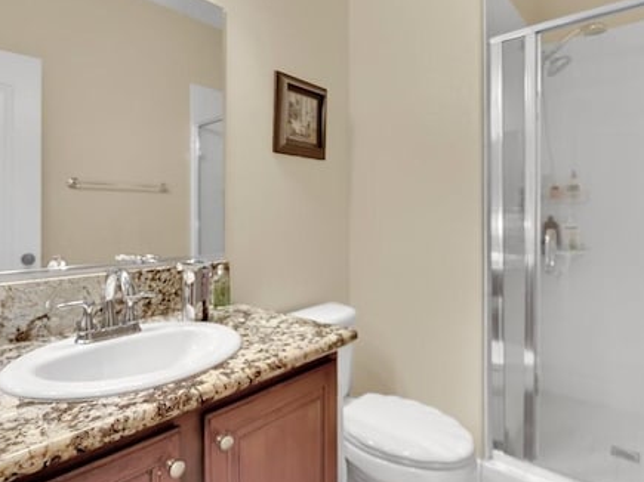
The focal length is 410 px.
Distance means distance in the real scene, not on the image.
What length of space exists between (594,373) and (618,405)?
0.55 feet

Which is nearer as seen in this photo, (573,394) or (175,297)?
(175,297)

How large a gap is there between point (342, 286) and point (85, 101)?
1344mm

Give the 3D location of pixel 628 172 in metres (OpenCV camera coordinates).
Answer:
(1.55, -0.36, 2.13)

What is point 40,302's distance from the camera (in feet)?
3.25

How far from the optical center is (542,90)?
5.95 feet

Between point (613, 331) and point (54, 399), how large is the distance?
2.48 metres

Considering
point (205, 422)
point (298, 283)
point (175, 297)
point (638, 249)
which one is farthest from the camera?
point (638, 249)

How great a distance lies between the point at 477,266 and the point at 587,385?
1150mm

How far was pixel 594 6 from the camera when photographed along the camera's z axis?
2209 millimetres

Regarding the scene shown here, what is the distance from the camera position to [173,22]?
49.0 inches

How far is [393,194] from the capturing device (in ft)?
6.21

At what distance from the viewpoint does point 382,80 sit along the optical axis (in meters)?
1.89

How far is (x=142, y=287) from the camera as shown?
1190mm

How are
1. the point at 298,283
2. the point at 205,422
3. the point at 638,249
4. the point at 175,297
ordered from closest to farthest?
the point at 205,422
the point at 175,297
the point at 298,283
the point at 638,249

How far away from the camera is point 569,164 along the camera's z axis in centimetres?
219

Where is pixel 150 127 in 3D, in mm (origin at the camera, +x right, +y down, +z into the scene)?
(-522, -345, 1207)

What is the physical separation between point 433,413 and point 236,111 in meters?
1.28

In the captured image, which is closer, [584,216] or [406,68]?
[406,68]

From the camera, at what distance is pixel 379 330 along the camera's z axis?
1.99m

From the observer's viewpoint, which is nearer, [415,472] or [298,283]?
[415,472]

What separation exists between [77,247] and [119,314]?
0.22 m

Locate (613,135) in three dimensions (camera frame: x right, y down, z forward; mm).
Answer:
(1494, -551, 2143)
